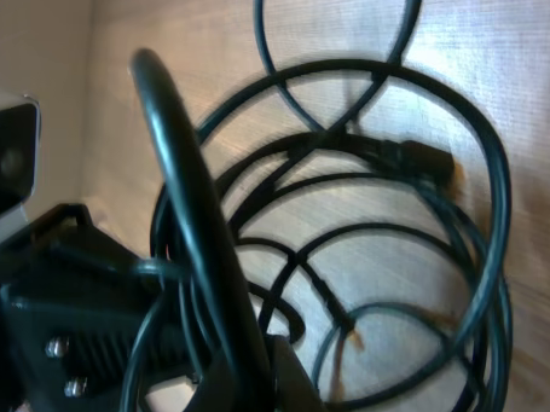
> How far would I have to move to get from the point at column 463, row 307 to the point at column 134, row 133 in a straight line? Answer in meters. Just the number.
0.446
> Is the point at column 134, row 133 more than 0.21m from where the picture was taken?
yes
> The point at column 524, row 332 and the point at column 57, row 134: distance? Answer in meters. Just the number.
0.747
